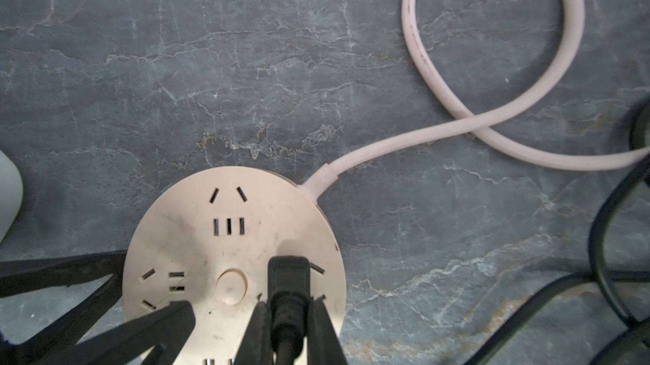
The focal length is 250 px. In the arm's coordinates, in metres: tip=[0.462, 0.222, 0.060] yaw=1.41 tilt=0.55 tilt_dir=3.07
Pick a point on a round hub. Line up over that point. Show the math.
Round hub: pixel (187, 244)
Going straight down, the gripper lands at: (291, 314)
Offset right in the image ≈ -0.051 m
Offset up in the image ≈ 0.020 m
Image right, in the arm's axes = (cos(yaw), sin(yaw)) = (cos(1.41), sin(1.41)) = (0.160, 0.987)
Image up, in the arm's axes = (-sin(yaw), cos(yaw)) = (-0.987, 0.160)
Move = offset right × image right + offset up × image up = -0.051 × (0.160, 0.987) + 0.020 × (-0.987, 0.160) = (-0.028, -0.047) m
Goal = tip + move = (0.462, 0.222) + (-0.028, -0.047) = (0.434, 0.175) m
Length of the move = √((-0.028)² + (-0.047)²) = 0.055 m
Lined up before moving (within 0.02 m)? 0.055 ≥ 0.02, so no
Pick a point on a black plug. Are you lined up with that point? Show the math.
Black plug: pixel (288, 278)
Going straight down, the gripper lands at: (291, 314)
Offset right in the image ≈ -0.002 m
Offset up in the image ≈ 0.010 m
Image right, in the arm's axes = (cos(yaw), sin(yaw)) = (cos(1.41), sin(1.41)) = (0.160, 0.987)
Image up, in the arm's axes = (-sin(yaw), cos(yaw)) = (-0.987, 0.160)
Move = offset right × image right + offset up × image up = -0.002 × (0.160, 0.987) + 0.010 × (-0.987, 0.160) = (-0.010, 0.000) m
Goal = tip + move = (0.462, 0.222) + (-0.010, 0.000) = (0.452, 0.222) m
Length of the move = √((-0.010)² + 0.000²) = 0.010 m
Lined up (within 0.02 m)? 0.010 < 0.02, so yes
